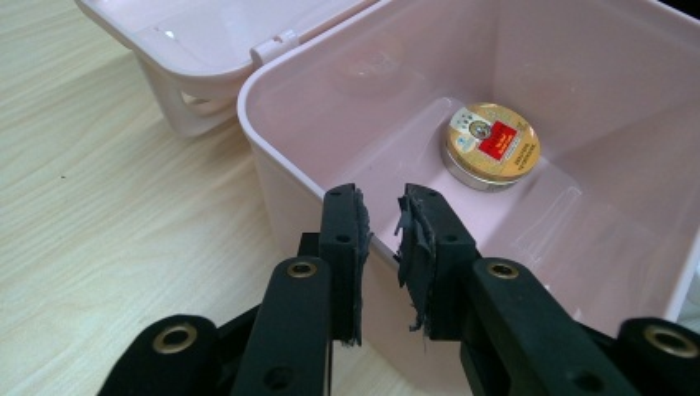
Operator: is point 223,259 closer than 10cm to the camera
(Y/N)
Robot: N
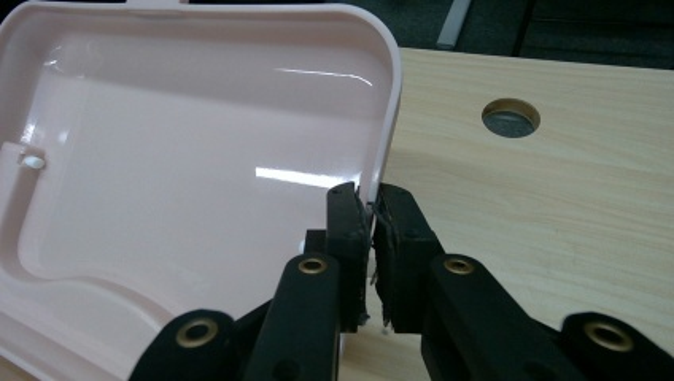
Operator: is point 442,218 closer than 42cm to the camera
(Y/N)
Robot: Y
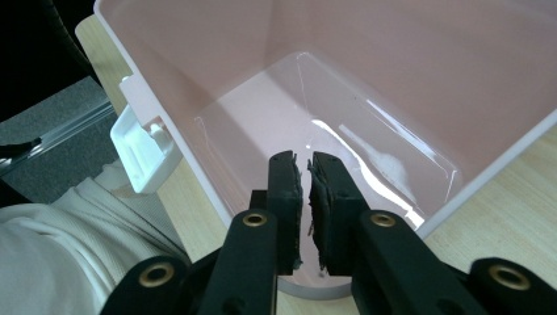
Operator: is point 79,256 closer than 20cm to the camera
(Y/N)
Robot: N
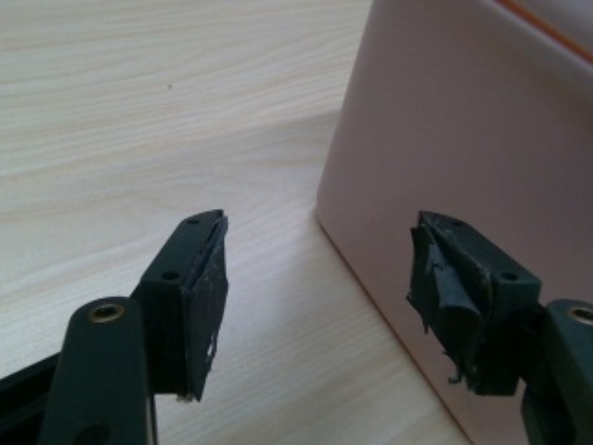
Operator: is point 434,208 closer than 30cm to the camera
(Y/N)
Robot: Y
